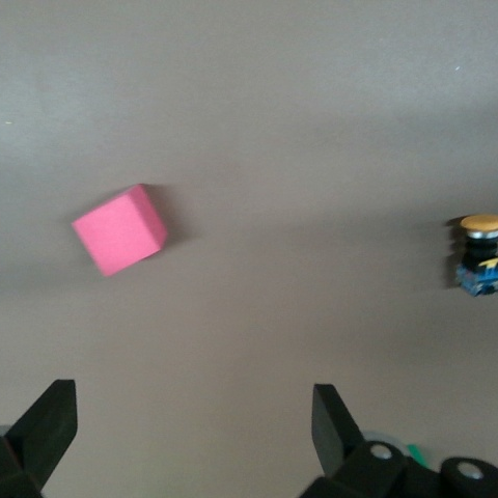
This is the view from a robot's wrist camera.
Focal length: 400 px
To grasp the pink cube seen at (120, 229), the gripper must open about 0.078 metres.
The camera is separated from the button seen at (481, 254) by 0.400 metres.
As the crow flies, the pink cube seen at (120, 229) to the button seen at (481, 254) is 0.355 metres.
